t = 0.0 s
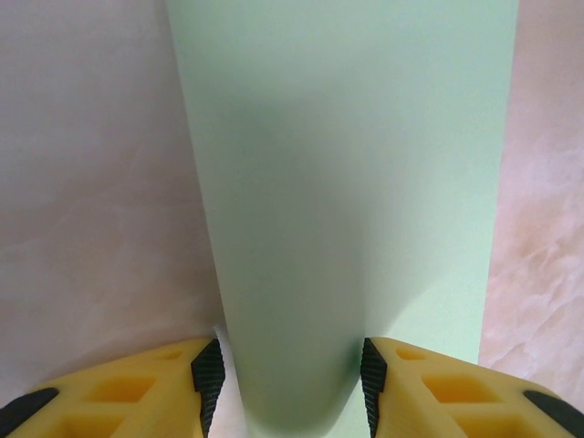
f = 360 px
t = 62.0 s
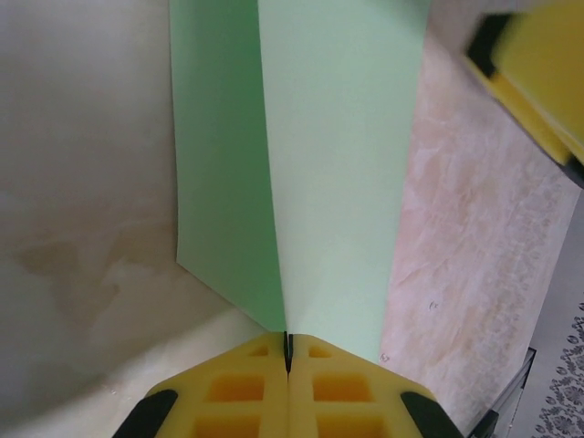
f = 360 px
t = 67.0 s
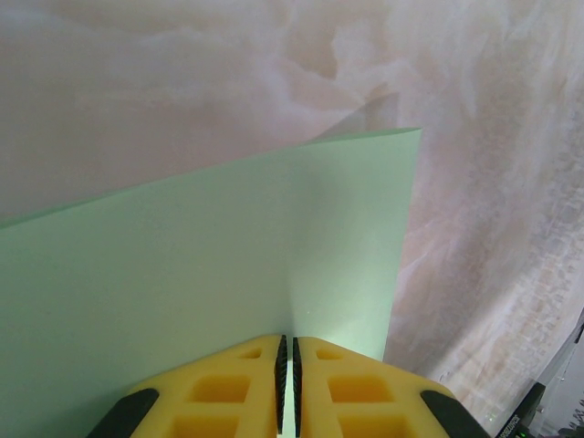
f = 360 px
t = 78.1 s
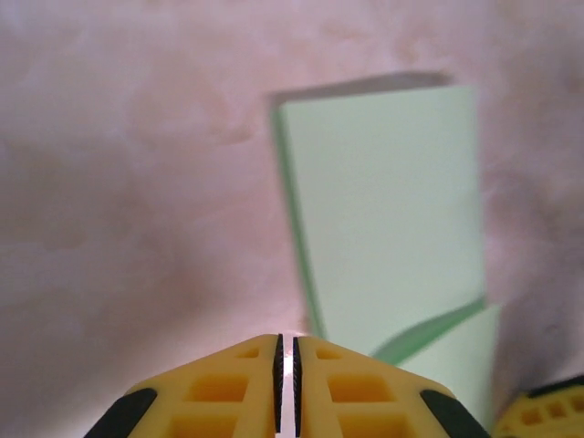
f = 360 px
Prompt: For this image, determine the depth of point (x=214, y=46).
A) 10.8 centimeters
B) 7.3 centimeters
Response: A

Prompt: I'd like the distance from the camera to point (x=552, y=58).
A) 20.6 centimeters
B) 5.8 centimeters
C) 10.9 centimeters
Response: A

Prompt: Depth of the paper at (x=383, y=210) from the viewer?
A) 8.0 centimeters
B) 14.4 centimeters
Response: B

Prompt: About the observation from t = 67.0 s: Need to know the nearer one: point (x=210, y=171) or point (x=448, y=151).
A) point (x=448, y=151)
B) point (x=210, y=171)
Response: B

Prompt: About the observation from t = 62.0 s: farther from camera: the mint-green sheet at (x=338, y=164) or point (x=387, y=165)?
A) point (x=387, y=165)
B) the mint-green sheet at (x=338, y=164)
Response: A

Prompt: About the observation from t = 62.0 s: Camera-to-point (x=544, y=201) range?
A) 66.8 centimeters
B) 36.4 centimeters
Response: B

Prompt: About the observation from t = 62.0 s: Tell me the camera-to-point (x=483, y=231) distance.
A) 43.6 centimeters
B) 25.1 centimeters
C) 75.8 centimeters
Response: B

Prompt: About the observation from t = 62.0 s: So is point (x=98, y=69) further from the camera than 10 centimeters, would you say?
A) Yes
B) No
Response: B

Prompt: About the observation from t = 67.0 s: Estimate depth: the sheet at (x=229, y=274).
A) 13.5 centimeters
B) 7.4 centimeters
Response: B

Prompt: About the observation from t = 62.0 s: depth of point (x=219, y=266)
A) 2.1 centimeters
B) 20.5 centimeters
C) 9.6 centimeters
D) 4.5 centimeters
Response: C

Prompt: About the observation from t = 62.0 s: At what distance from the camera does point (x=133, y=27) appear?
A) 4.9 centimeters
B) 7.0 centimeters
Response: B

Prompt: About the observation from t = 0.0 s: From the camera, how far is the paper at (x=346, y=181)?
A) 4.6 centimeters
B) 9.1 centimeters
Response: B

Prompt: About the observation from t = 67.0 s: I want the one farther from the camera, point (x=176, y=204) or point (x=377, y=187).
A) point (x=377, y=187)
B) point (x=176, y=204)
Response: A

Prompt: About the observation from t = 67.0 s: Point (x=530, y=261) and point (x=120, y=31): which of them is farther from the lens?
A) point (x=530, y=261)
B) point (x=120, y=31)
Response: A

